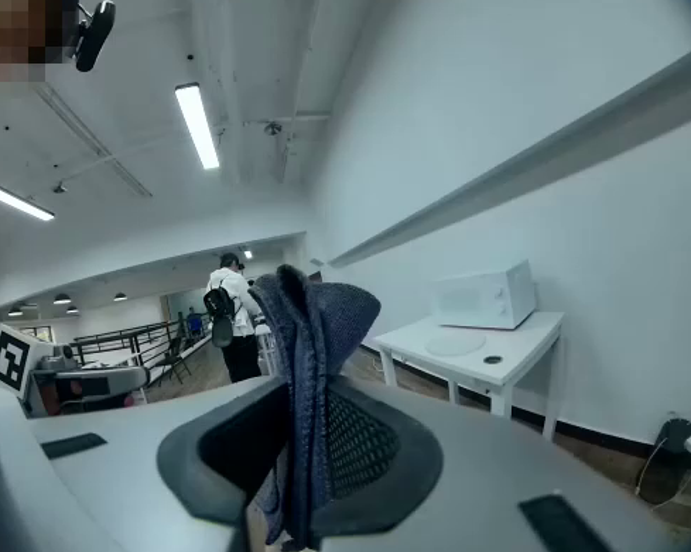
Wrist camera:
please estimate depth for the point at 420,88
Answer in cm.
110.5
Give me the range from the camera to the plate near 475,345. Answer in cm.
81.2
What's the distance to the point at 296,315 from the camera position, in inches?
3.9
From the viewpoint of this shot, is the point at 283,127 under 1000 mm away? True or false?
False
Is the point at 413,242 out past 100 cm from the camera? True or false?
True
